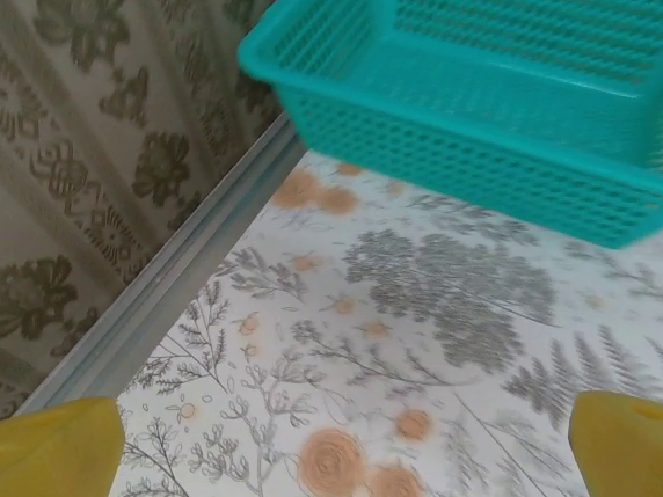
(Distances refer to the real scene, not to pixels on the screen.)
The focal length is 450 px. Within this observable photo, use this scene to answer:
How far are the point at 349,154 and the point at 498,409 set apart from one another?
0.745 feet

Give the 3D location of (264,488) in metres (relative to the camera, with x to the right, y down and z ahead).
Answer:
(-0.039, 0.141, 0.264)

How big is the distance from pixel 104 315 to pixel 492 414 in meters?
0.293

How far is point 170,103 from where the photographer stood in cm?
36.4

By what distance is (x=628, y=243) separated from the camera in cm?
33.1

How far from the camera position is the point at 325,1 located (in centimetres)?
40.5

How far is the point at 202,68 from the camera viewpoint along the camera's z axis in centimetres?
38.1

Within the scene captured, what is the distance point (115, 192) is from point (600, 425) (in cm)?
35.2

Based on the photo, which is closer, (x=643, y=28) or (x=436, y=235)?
(x=436, y=235)

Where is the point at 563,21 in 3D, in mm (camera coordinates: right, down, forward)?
(224, -219, 429)

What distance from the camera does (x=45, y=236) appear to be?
1.010 feet

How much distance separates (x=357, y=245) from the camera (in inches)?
14.05

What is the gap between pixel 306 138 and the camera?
39.1 centimetres

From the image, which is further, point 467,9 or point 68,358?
point 467,9

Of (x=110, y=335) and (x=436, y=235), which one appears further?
(x=436, y=235)

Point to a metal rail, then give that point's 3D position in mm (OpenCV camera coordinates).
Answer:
(183,285), at (-113, 28, 345)

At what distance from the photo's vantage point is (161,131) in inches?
14.42

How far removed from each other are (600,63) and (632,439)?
0.470 metres
